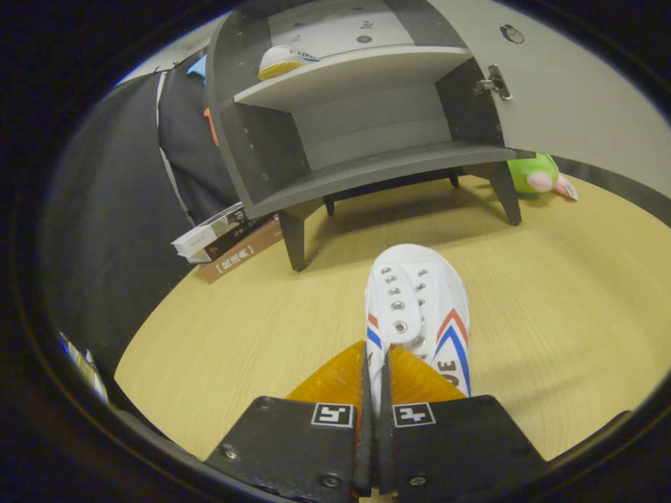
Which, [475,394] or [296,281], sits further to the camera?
[296,281]

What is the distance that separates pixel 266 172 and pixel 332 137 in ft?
0.74

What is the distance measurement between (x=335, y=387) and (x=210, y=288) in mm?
443

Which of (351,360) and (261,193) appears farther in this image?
(261,193)

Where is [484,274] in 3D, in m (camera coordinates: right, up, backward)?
(0.157, -0.029, -0.202)

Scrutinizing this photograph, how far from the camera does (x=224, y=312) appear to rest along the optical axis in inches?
12.88

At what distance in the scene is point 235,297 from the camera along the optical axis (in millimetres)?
359

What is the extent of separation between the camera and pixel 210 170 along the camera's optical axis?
761 mm

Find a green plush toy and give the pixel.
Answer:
(536, 174)

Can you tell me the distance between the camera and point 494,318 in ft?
0.49

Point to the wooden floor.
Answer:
(581, 293)

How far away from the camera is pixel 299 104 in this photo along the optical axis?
14.47 inches

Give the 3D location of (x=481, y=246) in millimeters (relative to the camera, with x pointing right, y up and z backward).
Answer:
(186, 7, -247)

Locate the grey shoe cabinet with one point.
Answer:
[365, 174]

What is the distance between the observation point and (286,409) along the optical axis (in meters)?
0.06

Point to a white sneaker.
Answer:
(421, 307)

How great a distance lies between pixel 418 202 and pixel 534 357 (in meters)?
0.43

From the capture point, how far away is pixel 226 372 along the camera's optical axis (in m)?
0.20

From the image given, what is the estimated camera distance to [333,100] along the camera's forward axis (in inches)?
15.56

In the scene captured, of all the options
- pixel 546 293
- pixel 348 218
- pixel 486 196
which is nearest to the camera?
pixel 546 293

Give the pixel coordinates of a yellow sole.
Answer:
(269, 73)

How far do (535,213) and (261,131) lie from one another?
1.634ft
